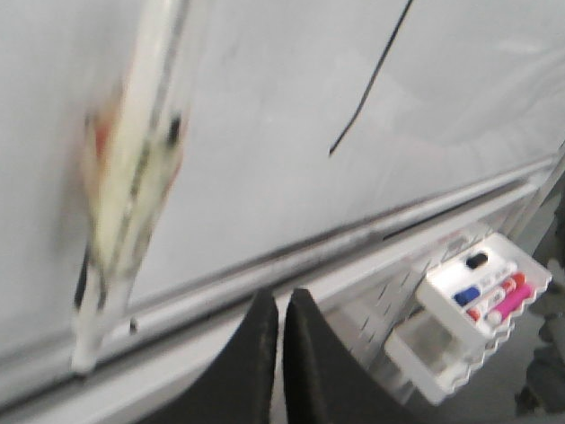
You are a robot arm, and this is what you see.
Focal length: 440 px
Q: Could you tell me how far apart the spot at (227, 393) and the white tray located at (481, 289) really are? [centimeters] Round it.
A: 49 centimeters
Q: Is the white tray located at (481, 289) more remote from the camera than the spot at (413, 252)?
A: yes
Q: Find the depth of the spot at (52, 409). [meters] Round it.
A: 0.18 meters
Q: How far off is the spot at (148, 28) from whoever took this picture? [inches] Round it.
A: 4 inches
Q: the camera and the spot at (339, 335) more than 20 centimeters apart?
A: yes
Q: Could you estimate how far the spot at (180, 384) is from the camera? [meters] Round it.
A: 0.23 meters
